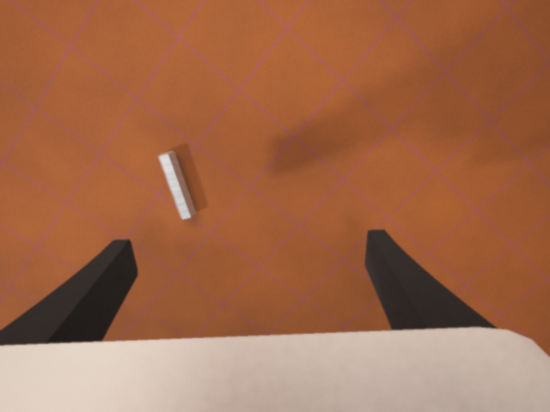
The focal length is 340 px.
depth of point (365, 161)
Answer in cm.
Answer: roughly 17.3 cm
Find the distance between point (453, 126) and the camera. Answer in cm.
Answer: roughly 16.7 cm
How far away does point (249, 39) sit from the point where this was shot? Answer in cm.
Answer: roughly 15.1 cm
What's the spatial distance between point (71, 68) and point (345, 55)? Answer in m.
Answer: roughly 0.124 m
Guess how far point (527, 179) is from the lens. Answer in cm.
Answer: roughly 17.8 cm
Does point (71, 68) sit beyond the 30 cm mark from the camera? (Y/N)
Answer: N
